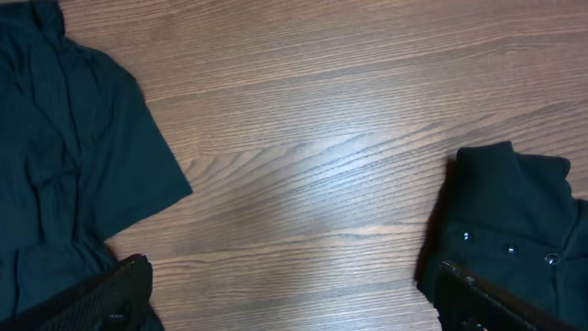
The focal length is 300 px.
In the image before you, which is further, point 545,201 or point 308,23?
point 308,23

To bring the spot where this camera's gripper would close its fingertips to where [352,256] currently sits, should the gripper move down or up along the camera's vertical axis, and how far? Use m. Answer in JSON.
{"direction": "down", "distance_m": 0.081}

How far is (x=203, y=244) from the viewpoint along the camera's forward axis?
0.39m

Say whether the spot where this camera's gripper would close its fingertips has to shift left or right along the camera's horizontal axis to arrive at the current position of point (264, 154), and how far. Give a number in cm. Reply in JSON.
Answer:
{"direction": "left", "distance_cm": 4.0}

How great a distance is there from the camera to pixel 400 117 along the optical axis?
39.8 centimetres

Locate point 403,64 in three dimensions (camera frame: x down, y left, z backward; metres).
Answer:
(-0.138, -0.148, -0.405)

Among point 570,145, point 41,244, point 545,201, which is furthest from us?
point 570,145

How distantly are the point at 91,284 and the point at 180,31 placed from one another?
1.380 feet

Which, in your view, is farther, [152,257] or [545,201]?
[152,257]

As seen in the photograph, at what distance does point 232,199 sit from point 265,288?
0.393 ft

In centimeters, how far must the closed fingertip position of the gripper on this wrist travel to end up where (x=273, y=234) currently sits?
29.6

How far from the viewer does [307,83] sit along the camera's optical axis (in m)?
0.40

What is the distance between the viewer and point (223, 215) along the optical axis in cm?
38.8

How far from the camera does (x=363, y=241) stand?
383 mm

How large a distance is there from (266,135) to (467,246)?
27.6 cm

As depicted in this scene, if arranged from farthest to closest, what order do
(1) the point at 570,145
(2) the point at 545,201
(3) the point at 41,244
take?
(1) the point at 570,145 → (3) the point at 41,244 → (2) the point at 545,201

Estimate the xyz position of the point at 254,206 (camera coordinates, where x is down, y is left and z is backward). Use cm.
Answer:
(5.2, 5.4, -38.9)

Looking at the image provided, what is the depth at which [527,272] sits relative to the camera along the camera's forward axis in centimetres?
33.5

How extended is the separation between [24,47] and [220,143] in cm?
29.8

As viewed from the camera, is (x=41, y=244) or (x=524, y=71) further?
(x=524, y=71)

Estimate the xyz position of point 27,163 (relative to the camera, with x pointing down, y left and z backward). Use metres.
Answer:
(-0.004, 0.338, -0.373)

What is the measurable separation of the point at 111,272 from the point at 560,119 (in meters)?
0.52

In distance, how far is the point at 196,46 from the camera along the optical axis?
41.1 cm

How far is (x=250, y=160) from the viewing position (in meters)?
0.40

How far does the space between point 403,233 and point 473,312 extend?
32.5 cm

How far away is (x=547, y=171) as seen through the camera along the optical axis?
33.5 cm

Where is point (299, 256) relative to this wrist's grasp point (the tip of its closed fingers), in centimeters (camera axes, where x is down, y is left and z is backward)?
(8.2, -0.7, -28.7)
